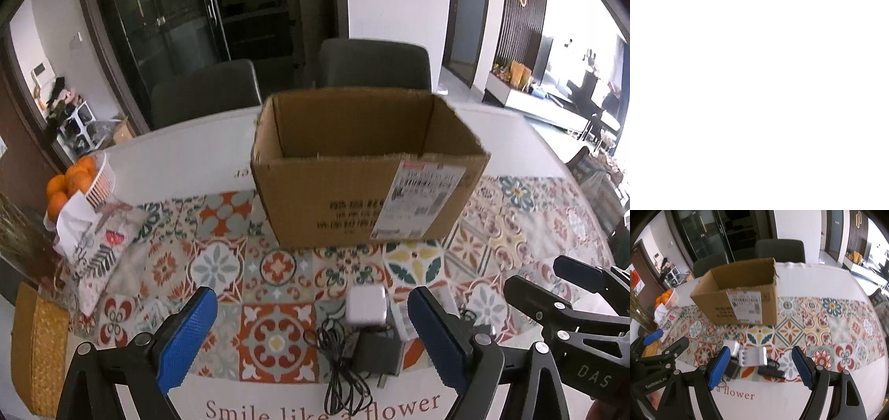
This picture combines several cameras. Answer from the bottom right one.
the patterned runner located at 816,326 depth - 0.284 meters
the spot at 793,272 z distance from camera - 0.446 meters
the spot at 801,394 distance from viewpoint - 0.193 meters
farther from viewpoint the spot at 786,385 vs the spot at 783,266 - the spot at 783,266
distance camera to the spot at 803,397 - 0.186 meters
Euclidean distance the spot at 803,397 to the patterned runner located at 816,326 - 0.218 meters
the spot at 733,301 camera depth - 0.223 meters
